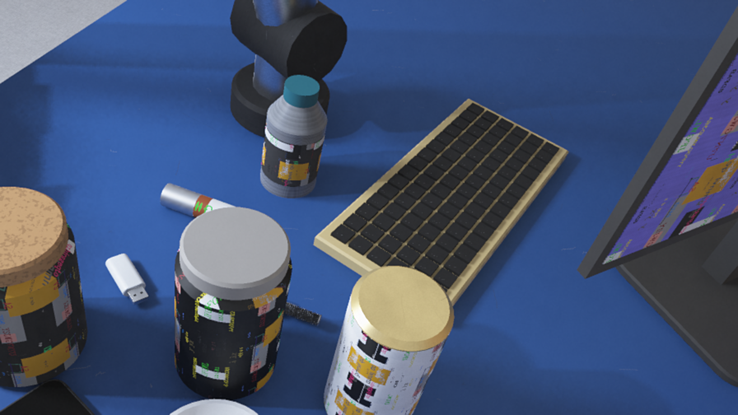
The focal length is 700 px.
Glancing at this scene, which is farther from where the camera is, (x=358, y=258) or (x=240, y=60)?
(x=240, y=60)

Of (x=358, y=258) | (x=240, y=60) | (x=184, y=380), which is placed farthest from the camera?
(x=240, y=60)

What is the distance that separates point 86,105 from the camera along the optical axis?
0.69m

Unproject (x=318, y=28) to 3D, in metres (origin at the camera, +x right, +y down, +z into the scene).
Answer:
(-0.046, -0.164, 0.639)

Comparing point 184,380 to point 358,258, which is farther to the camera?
point 358,258

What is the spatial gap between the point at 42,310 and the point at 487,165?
44.8 cm

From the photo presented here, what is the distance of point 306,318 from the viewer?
21.65 inches

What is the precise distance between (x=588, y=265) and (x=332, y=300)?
226 millimetres

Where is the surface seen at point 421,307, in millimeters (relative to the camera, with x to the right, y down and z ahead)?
(32, 62, 433)

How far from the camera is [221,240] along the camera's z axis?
43.0 cm

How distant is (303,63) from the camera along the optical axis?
65.5cm

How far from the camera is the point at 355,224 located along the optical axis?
0.62 meters

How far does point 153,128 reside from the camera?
68.9 cm

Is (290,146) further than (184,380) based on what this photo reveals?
Yes

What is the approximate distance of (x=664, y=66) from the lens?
3.252 ft

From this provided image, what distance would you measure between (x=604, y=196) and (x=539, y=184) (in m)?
0.08

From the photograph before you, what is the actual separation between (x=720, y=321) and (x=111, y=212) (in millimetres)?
550

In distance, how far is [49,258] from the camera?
1.352 ft

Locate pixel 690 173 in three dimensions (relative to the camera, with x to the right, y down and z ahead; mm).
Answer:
(186, -20, 403)

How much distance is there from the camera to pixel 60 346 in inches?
18.23

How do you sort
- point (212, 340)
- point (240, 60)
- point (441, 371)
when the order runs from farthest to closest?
point (240, 60)
point (441, 371)
point (212, 340)

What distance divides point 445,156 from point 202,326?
1.182 feet

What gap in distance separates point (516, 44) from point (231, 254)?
65.0 centimetres
